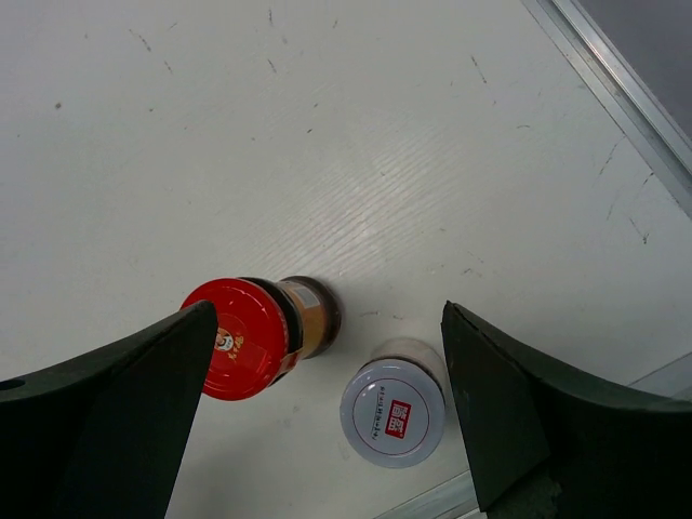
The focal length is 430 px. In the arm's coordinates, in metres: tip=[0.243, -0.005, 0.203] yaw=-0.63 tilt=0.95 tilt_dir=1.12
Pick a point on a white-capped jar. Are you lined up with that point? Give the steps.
White-capped jar: at (393, 402)
Spot straight below the gripper: (398, 295)
Gap right in the image ~ 0.009 m
Gap up in the image ~ -0.059 m
Image right, in the arm's axes = (cos(yaw), sin(yaw)) = (cos(-0.63), sin(-0.63)) = (0.808, -0.589)
Image up, in the arm's axes = (-sin(yaw), cos(yaw)) = (0.589, 0.808)
Move = gap right * image right + gap up * image up = 0.009 * (0.808, -0.589) + (-0.059) * (0.589, 0.808) = (-0.027, -0.053) m
Goal = tip + move = (0.243, -0.005) + (-0.027, -0.053) = (0.216, -0.058) m
Length of the move = sqrt((-0.027)**2 + (-0.053)**2) = 0.059 m
Lined up (within 0.02 m)? 0.059 >= 0.02, so no
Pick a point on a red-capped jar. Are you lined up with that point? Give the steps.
Red-capped jar: at (275, 324)
Spot straight below the gripper: (398, 295)
Gap right in the image ~ -0.047 m
Gap up in the image ~ -0.012 m
Image right, in the arm's axes = (cos(yaw), sin(yaw)) = (cos(-0.63), sin(-0.63)) = (0.808, -0.589)
Image up, in the arm's axes = (-sin(yaw), cos(yaw)) = (0.589, 0.808)
Move = gap right * image right + gap up * image up = -0.047 * (0.808, -0.589) + (-0.012) * (0.589, 0.808) = (-0.045, 0.018) m
Goal = tip + move = (0.243, -0.005) + (-0.045, 0.018) = (0.198, 0.013) m
Length of the move = sqrt((-0.045)**2 + 0.018**2) = 0.048 m
Lined up (within 0.02 m)? 0.048 >= 0.02, so no
